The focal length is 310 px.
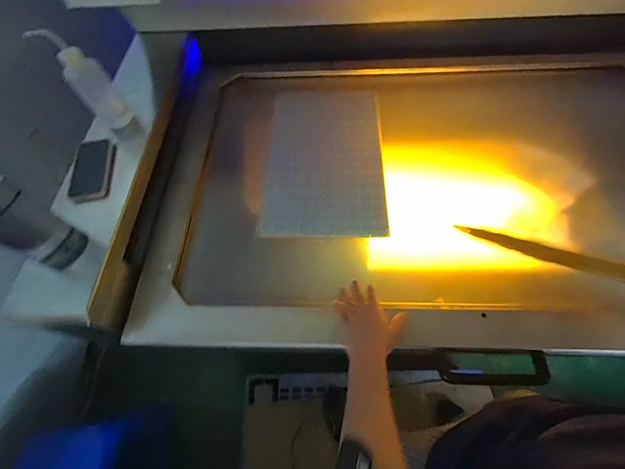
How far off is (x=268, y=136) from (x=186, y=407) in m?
1.125

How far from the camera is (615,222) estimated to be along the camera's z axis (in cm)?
93.2

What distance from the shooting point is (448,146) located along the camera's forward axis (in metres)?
1.041

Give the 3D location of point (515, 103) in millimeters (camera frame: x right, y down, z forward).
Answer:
(677, -436, 1027)

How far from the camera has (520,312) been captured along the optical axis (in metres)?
0.580

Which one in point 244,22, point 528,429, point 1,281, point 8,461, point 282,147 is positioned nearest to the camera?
point 528,429

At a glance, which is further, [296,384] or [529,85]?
[296,384]

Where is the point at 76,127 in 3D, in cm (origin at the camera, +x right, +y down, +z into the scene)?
(-87.4, -39.7, 114.2)

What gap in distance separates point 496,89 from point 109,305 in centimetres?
122.7

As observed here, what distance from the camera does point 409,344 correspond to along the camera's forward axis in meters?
0.579

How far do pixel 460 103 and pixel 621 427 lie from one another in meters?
0.998

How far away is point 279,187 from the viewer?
2.567ft

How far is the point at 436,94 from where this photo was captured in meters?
1.008

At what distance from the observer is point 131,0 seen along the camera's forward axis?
0.670 metres

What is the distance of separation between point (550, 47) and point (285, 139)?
0.947 metres

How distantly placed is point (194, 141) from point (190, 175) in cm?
10.9

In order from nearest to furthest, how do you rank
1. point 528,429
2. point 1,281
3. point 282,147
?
point 528,429
point 282,147
point 1,281

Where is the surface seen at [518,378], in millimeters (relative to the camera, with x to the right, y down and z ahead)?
(368, 257, 551)

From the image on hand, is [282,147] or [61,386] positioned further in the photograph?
[61,386]

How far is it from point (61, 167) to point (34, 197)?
13.9cm

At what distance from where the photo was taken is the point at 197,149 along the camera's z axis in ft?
2.855

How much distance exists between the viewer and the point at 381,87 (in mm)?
984

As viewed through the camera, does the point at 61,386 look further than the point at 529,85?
Yes
